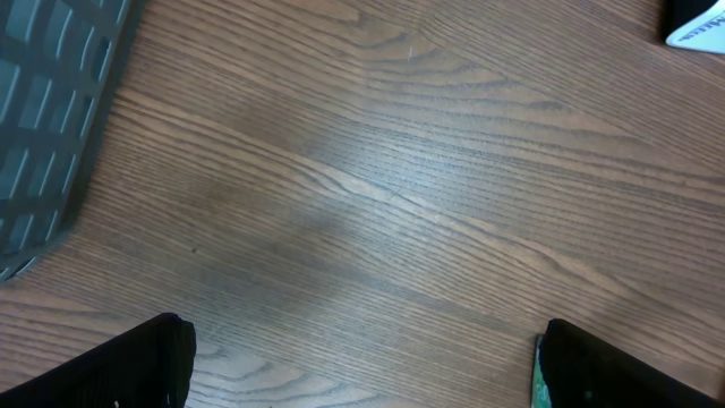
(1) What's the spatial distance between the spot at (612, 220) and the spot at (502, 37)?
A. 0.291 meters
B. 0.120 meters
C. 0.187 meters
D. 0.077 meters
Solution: C
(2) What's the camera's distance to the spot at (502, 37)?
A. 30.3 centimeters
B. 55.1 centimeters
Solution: A
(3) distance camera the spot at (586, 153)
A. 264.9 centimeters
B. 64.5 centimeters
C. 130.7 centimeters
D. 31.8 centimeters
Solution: D
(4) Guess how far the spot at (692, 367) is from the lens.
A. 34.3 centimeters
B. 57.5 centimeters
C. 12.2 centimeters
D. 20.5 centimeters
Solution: A
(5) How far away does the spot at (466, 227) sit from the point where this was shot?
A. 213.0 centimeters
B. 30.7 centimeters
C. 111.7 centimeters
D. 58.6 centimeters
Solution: B
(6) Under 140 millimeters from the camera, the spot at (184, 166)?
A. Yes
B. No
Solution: B
